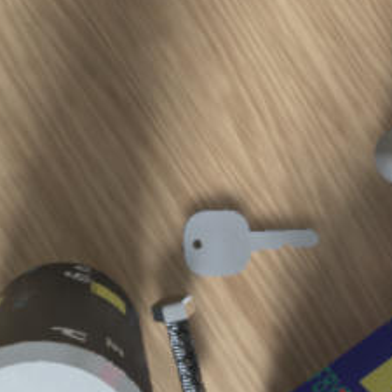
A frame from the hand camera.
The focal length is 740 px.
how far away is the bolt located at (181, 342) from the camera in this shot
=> In camera coordinates, the bolt located at (181, 342) has a depth of 310 millimeters.
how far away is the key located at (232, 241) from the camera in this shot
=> In camera coordinates, the key located at (232, 241) has a depth of 316 millimeters.
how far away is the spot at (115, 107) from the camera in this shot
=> In camera coordinates, the spot at (115, 107) has a depth of 308 millimeters.
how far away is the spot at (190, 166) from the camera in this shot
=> In camera coordinates, the spot at (190, 166) has a depth of 314 millimeters.
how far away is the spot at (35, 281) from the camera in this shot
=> In camera coordinates, the spot at (35, 281) has a depth of 274 millimeters.
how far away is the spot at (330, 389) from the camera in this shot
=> In camera coordinates, the spot at (330, 389) has a depth of 310 millimeters.
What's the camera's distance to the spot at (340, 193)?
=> The distance between the camera and the spot at (340, 193) comes out to 324 millimeters.
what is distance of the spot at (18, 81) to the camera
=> The spot at (18, 81) sits 302 millimeters from the camera.
